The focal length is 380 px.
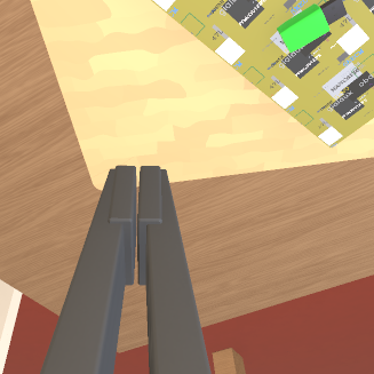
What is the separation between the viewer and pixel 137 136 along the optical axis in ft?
1.001

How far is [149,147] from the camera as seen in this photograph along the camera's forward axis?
1.031 ft

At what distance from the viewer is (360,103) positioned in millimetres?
274

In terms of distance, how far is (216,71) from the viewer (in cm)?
27.0

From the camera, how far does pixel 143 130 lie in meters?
0.302

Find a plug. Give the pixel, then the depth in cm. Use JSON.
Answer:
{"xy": [310, 23], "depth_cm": 21.5}

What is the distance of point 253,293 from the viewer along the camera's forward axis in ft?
1.653

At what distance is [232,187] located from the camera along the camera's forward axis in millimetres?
360

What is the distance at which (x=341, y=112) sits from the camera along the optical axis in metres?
0.278
